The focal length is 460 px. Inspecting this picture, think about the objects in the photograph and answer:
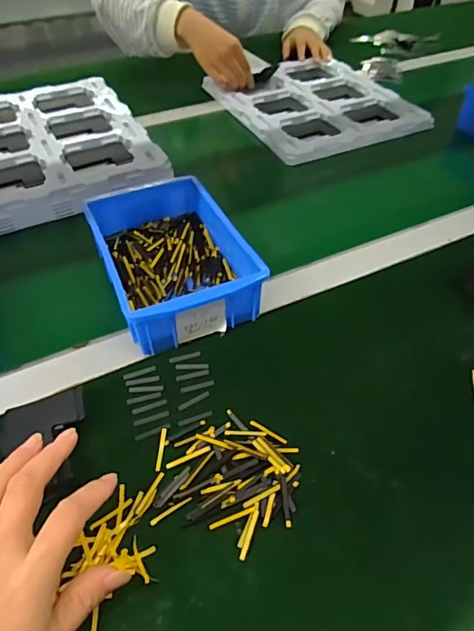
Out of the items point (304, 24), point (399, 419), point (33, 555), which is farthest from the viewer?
point (304, 24)

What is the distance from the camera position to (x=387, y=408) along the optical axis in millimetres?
394

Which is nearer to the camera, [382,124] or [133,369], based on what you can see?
[133,369]

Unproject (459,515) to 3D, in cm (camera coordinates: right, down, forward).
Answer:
(15.8, 14.2, 32.3)

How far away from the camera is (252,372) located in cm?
41.8

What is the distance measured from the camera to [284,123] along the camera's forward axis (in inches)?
29.49

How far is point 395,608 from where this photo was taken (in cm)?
28.9

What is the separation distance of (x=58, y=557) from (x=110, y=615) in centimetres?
6.8

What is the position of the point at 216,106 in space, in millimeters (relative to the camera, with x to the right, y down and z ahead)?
(-35, -368, 802)

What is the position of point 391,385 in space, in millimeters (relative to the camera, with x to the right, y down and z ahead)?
(139, 64, 411)

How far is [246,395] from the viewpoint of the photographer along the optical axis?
399mm

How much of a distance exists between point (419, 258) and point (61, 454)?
0.440m

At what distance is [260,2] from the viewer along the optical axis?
1.145m

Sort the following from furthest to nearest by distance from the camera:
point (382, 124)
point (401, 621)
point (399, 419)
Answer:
point (382, 124)
point (399, 419)
point (401, 621)

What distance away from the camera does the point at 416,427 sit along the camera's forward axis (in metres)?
0.379

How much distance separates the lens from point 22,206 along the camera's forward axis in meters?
0.553

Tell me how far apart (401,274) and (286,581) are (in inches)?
13.80

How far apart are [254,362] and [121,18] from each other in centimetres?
74.8

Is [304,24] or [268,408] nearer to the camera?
[268,408]

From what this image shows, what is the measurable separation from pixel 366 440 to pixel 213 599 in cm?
16.5

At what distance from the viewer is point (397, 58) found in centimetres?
100.9

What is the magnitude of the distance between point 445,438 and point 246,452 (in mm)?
162
